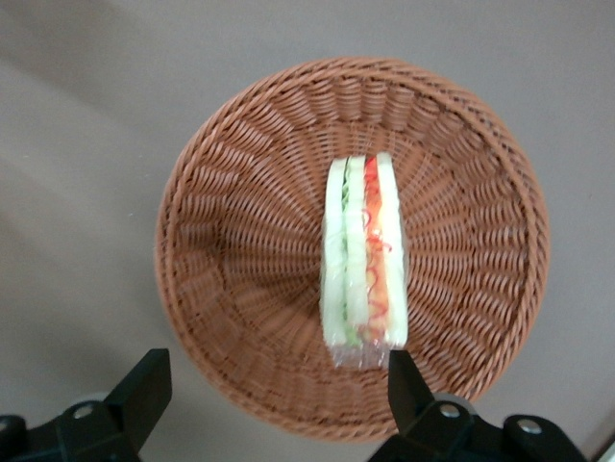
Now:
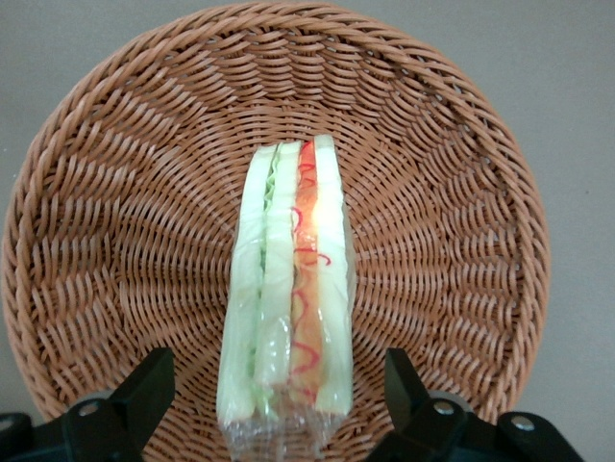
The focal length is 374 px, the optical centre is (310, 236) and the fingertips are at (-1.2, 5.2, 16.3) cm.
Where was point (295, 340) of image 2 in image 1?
[370, 299]
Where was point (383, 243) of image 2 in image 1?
[424, 233]
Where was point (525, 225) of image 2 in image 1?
[532, 225]
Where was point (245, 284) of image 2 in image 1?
[336, 263]
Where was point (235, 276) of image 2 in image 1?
[329, 257]
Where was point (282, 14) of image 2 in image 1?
[359, 68]
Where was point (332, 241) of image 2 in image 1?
[392, 234]
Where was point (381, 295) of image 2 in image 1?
[419, 272]
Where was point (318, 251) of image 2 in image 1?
[383, 241]
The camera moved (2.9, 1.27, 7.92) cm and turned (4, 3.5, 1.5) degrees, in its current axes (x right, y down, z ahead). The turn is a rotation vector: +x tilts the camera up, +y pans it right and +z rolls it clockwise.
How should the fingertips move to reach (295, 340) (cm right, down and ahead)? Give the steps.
Match in image 1: (370, 299)
Lens distortion: small
With the camera's turn undone = (370, 299) rotated by (-4, -3.5, -1.5) degrees = (349, 324)
Disparity in x = 349 - 295 = 54 px
Pixels from centre = 349 - 310 = 39 px
Depth = (focal length * move right - pixels from centre * move ahead) / disparity = (374 * 2.9 - 39 * 7.92) / 54 = (1084.6 - 308.88) / 54 = 775.72 / 54 = 14.4 cm
Right of the camera = (x - centre x) * depth / focal length = (295 - 310) * 14.4 / 374 = -0.6 cm
Down from the camera = (y - centre y) * depth / focal length = (340 - 236) * 14.4 / 374 = 4.0 cm
Offset = (right, down, depth) - fingertips = (-0.6, 4.0, 14.4) - (-1.2, 5.2, 16.3) = (0.6, -1.2, -1.9) cm
Would closing now pinch that exact spot? maybe
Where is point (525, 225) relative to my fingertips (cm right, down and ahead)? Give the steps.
Match in image 1: (532, 225)
Lens distortion: small
With the camera's turn undone = (532, 225) rotated by (-4, -3.5, -1.5) degrees = (502, 246)
Disparity in x = 502 - 525 = -23 px
Pixels from centre = 502 - 310 = 192 px
Depth = (focal length * move right - pixels from centre * move ahead) / disparity = (374 * 2.9 - 192 * 7.92) / (-23) = (1084.6 - 1520.64) / (-23) = -436.04 / (-23) = 19.0 cm
Right of the camera = (x - centre x) * depth / focal length = (525 - 310) * 19.0 / 374 = 10.9 cm
Down from the camera = (y - centre y) * depth / focal length = (225 - 236) * 19.0 / 374 = -0.6 cm
Offset = (right, down, depth) - fingertips = (10.9, -0.6, 19.0) - (-1.2, 5.2, 16.3) = (12.1, -5.8, 2.7) cm
Would closing now pinch that exact spot? no
